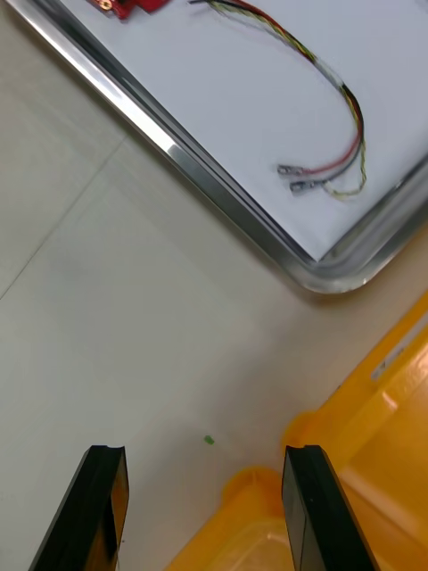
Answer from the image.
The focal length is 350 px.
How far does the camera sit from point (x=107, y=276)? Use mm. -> 257 mm or so.
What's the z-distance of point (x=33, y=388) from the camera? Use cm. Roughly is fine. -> That's 27 cm.
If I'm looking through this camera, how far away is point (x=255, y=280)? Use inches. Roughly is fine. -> Somewhere near 10 in.
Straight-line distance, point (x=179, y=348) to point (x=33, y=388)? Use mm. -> Estimated: 116 mm.
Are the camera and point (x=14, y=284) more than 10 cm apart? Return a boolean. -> True
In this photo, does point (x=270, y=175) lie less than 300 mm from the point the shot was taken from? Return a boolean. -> True
